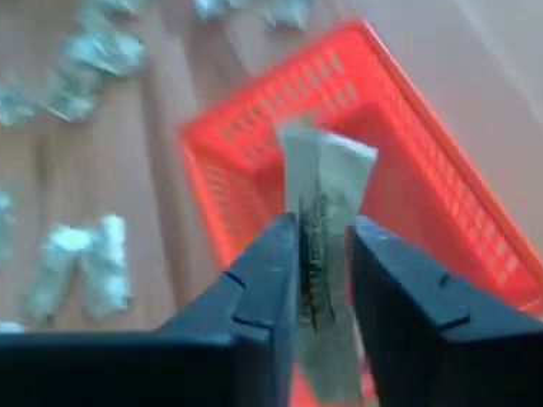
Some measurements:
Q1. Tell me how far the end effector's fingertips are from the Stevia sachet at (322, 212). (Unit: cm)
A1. approximately 0.6 centimeters

